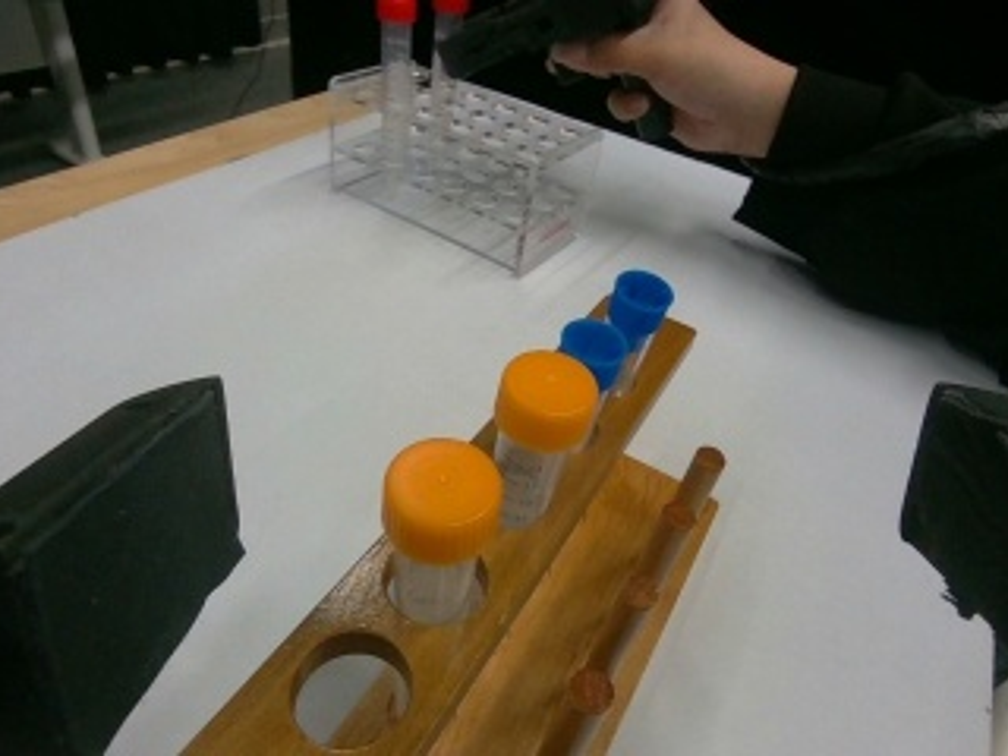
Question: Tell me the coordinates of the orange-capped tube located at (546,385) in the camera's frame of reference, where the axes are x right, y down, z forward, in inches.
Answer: [0.3, 0.1, 5.7]

